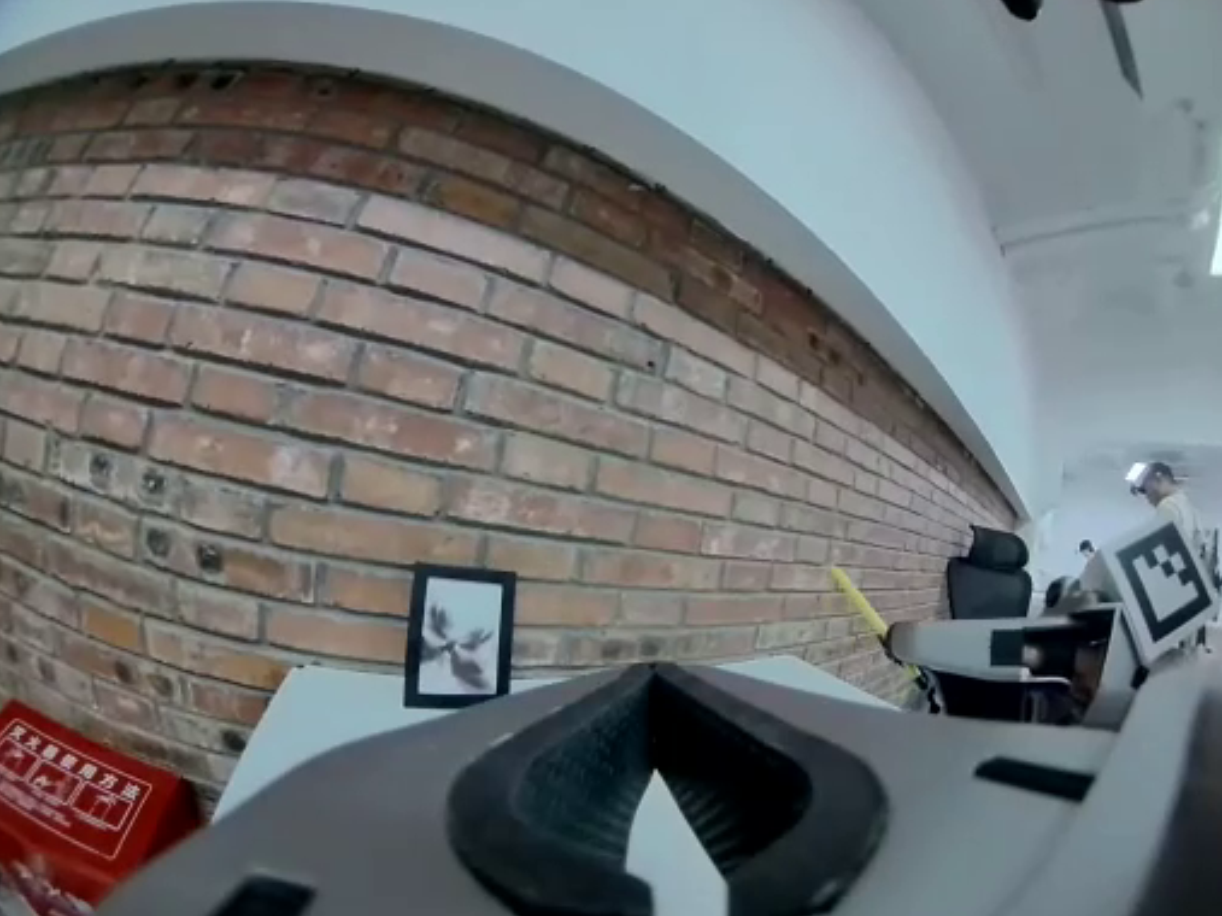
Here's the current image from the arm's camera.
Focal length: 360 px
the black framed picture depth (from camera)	33.9 centimetres
